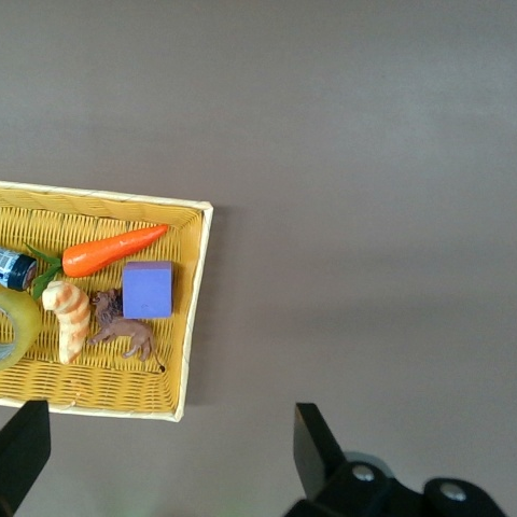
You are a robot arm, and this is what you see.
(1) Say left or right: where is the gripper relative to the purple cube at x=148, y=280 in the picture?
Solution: Right.
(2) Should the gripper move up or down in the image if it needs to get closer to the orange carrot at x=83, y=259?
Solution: Up.
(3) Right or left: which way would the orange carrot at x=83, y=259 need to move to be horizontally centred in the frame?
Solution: Right.
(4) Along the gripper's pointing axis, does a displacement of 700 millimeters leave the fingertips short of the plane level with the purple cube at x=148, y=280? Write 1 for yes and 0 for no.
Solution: 0
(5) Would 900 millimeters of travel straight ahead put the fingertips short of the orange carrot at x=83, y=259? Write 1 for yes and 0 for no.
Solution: 0
